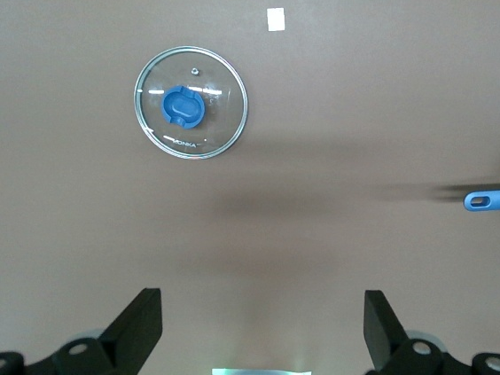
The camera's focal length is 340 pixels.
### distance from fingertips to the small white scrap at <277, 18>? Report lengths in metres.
Around 0.435 metres.

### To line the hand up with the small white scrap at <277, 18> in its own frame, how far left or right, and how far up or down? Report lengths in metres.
0.004 metres to the left / 0.247 metres up.

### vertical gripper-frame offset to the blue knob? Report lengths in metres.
0.121 metres up.

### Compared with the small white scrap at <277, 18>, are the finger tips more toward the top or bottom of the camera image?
Bottom.

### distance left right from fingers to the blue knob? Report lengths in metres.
0.137 metres to the left.

